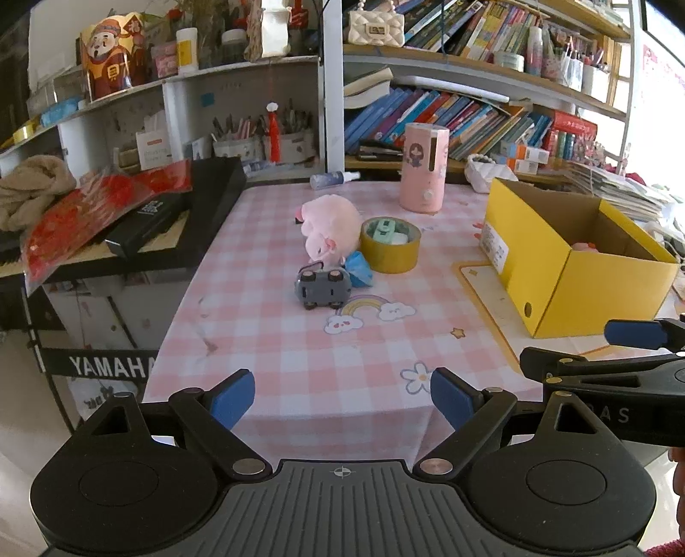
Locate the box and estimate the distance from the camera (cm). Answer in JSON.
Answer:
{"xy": [570, 274], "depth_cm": 26.2}

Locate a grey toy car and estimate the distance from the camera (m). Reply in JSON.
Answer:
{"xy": [323, 288], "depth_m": 0.347}

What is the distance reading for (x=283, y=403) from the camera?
26.3cm

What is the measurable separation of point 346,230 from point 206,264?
0.698 feet

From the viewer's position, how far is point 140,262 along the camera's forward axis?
1.541 feet

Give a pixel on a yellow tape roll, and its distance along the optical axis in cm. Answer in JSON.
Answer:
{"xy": [391, 245], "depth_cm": 39.7}

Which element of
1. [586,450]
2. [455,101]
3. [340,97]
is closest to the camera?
[586,450]

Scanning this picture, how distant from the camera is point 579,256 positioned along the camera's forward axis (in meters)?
0.248

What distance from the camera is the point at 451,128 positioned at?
28.58 inches

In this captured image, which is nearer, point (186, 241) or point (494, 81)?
point (186, 241)

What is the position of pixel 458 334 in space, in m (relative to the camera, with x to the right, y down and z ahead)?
(0.123, 0.040, 0.329)

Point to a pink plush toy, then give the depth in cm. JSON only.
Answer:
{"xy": [330, 229], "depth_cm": 39.1}

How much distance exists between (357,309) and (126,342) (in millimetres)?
1117

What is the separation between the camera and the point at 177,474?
5.3 centimetres

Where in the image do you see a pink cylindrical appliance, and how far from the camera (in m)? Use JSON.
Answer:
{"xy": [424, 167], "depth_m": 0.522}

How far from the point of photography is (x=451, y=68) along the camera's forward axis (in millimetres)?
651

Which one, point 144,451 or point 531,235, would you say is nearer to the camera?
point 144,451

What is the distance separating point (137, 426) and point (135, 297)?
3.648ft

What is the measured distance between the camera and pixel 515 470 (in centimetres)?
5.4

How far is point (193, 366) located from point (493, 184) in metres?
0.453

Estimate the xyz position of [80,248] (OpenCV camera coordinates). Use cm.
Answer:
(-52.2, -9.6, 46.9)

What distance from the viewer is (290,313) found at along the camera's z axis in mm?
355

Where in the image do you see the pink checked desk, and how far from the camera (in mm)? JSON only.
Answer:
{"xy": [343, 343], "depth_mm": 320}
